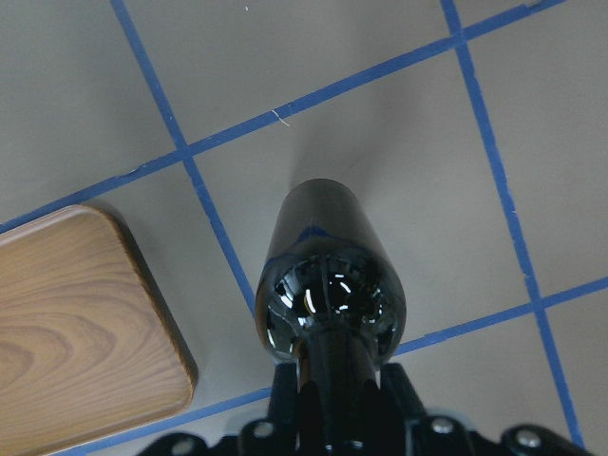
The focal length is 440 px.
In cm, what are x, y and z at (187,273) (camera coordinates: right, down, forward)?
(-11.2, 4.4, 40.4)

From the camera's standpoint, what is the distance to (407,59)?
1.146ft

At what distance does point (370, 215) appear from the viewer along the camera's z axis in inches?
15.01

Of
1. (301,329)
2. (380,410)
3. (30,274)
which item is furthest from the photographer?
(30,274)

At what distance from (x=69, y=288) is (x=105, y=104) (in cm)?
17.5

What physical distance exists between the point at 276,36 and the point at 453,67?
0.469ft

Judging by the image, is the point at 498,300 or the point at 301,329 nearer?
the point at 301,329

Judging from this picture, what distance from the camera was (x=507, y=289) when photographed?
0.39 m

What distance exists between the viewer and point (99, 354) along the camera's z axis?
0.43 metres

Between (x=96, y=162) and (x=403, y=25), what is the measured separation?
28.2cm

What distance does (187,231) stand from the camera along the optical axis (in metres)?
0.39

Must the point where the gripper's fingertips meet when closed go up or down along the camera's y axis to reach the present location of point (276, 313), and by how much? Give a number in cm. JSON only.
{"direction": "up", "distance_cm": 2.0}

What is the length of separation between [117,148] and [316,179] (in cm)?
17.5

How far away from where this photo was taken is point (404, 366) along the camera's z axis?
1.359ft

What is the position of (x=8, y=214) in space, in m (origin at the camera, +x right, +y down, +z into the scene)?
(-0.275, -0.010, 0.399)

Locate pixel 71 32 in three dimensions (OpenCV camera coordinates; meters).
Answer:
(-0.195, -0.158, 0.358)

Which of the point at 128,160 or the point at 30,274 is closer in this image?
the point at 128,160

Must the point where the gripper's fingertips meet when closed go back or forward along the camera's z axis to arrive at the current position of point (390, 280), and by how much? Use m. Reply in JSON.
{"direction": "forward", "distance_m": 0.044}

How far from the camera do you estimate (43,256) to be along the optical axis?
405 millimetres

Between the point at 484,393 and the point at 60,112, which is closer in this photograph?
the point at 60,112

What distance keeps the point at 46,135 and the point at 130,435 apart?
1.004 feet

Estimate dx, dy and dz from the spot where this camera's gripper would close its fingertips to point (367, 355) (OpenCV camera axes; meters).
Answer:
(0.011, -0.010, 0.008)

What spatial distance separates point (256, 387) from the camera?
16.86 inches

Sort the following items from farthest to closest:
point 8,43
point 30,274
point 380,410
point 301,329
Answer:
point 30,274 → point 8,43 → point 301,329 → point 380,410

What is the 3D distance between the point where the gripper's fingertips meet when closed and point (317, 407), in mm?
28

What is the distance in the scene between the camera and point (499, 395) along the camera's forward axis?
0.42 meters

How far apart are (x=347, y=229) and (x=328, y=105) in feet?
0.54
